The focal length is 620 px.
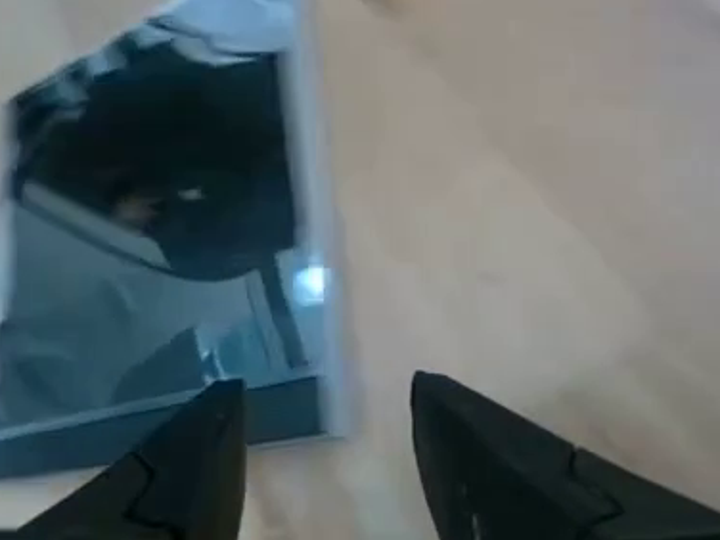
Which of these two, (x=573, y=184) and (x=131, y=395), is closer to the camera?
(x=573, y=184)

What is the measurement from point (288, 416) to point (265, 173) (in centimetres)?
6.5

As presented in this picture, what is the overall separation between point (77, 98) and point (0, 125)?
0.161ft

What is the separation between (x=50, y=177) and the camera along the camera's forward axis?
20.5 cm

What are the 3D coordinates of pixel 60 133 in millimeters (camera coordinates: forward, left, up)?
(211, 108, 50)

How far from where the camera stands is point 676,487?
109mm

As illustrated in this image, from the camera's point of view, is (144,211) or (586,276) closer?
(586,276)

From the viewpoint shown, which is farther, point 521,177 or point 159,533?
point 521,177

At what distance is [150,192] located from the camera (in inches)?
7.09

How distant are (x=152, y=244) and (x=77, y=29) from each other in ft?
0.380

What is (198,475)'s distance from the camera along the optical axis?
6.6 centimetres

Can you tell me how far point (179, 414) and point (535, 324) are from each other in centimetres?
7.3

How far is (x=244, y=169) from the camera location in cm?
16.7

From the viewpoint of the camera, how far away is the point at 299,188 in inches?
6.23

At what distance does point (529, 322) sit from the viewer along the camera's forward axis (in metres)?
0.126

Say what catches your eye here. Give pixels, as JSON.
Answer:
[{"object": "clear case", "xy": [159, 236]}]

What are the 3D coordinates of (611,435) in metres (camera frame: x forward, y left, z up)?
(0.115, -0.043, -0.029)

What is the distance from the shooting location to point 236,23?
0.187m
